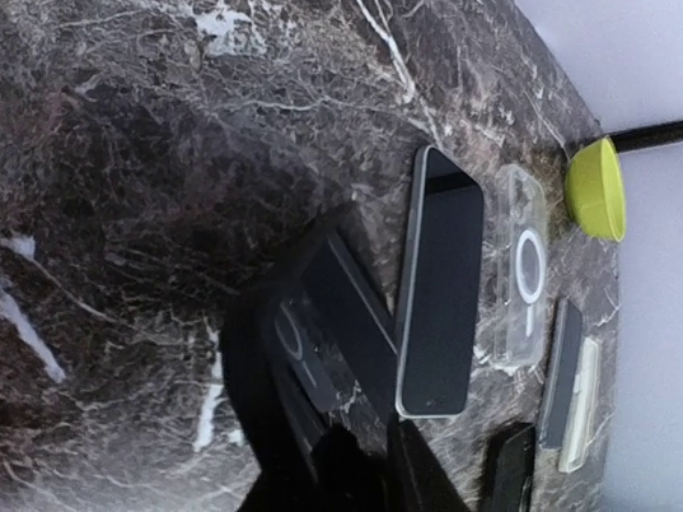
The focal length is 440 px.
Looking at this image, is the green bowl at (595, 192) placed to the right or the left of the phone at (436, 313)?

Right

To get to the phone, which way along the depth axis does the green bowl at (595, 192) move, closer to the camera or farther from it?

Closer

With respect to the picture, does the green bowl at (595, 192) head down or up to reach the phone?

Down

